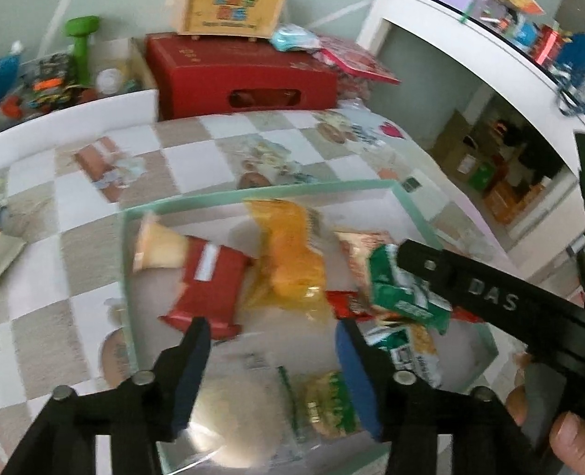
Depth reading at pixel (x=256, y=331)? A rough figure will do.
0.20 meters.
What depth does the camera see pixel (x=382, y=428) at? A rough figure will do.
0.06 meters.
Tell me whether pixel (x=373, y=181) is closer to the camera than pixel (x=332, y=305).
No.
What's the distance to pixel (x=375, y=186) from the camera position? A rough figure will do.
0.32 meters.
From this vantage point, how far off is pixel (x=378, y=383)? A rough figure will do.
0.08 meters.
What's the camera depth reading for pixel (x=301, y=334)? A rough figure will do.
0.21 meters.
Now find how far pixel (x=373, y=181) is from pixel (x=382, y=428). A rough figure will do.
0.29 meters.
